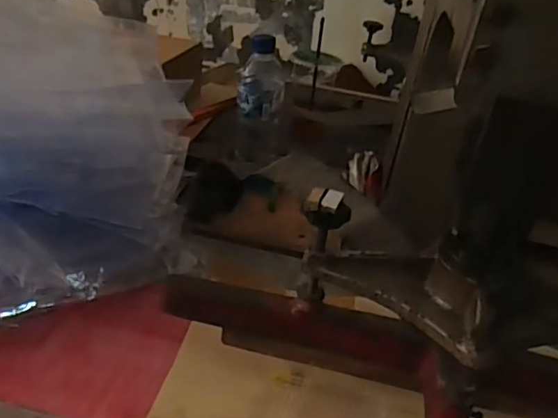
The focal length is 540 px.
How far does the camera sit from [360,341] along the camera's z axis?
456 millimetres

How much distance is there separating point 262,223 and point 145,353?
0.286 metres

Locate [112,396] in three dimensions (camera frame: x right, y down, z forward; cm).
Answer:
(-14.6, 16.5, 46.5)

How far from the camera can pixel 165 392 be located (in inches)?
18.72

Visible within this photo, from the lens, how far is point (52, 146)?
567 millimetres

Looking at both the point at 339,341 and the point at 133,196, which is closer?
the point at 339,341

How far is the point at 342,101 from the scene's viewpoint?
1.148 metres

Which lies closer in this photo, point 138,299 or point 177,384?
point 177,384

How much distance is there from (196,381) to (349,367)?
0.458 feet

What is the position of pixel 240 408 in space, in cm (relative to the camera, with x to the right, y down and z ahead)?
(-3.3, 17.4, 46.5)

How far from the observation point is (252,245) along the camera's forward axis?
2.298 ft

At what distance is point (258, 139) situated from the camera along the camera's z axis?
31.97 inches

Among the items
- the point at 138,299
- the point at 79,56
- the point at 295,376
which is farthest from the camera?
the point at 79,56

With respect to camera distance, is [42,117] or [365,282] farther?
[42,117]

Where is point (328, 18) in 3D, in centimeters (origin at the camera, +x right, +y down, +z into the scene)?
(15.7, -60.8, 171.8)

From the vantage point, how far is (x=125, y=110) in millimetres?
638

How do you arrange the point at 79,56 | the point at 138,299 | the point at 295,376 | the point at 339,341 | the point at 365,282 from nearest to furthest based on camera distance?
the point at 365,282
the point at 339,341
the point at 295,376
the point at 138,299
the point at 79,56

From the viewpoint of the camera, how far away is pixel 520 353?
1.455 ft

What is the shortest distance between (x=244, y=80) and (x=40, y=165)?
12.12 inches

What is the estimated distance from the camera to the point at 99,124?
620 mm

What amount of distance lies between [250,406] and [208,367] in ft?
0.191

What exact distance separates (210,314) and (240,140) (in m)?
0.370

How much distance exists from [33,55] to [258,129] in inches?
12.64
